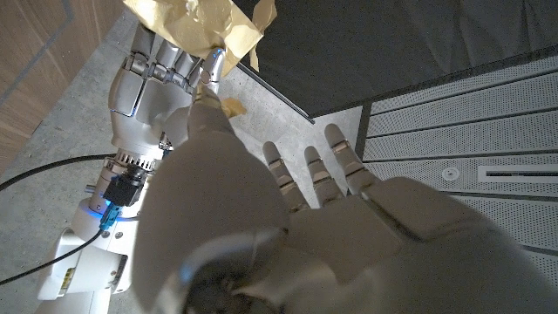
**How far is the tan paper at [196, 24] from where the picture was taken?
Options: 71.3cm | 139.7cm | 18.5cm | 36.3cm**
18.5cm

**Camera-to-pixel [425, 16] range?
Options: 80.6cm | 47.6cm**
47.6cm

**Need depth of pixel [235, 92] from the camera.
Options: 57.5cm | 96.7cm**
96.7cm

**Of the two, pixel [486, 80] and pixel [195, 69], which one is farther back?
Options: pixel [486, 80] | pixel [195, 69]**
pixel [486, 80]

